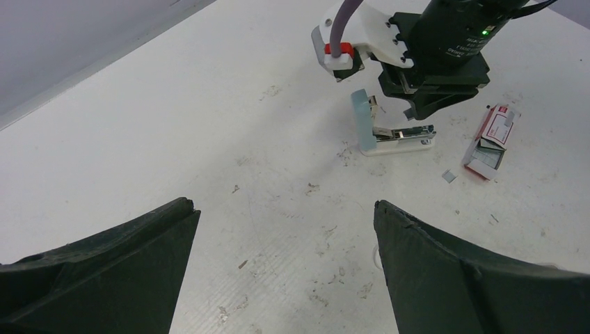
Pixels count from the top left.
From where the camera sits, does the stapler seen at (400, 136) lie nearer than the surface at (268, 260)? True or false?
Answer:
false
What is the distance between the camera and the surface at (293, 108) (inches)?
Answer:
Roughly 17.1 inches.
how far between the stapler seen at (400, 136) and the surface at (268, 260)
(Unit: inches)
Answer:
Looks like 9.1 inches.
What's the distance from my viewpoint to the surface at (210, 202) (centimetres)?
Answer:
Close to 37.0 centimetres.
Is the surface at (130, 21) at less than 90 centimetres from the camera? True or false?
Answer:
true
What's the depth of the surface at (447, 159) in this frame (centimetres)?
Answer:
41.4 centimetres.
